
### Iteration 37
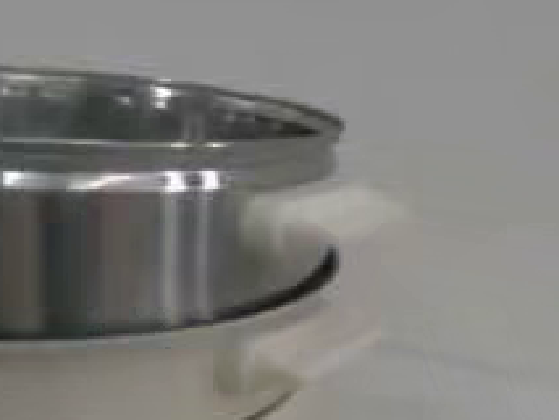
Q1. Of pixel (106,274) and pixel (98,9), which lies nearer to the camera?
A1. pixel (106,274)

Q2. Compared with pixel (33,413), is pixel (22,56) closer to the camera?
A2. no


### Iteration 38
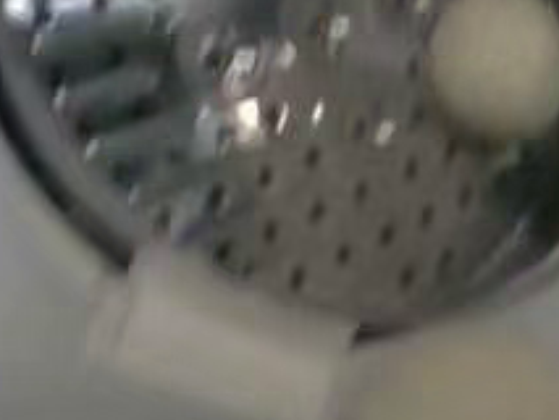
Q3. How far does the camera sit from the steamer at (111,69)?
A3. 37.7 cm

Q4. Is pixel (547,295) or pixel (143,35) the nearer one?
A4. pixel (143,35)

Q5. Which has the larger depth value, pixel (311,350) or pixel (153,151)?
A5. pixel (153,151)

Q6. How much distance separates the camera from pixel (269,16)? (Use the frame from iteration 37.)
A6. 76.0 cm

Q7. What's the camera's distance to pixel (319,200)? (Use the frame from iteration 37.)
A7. 38.4 cm

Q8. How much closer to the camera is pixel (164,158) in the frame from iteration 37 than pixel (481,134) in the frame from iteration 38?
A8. 7.5 cm

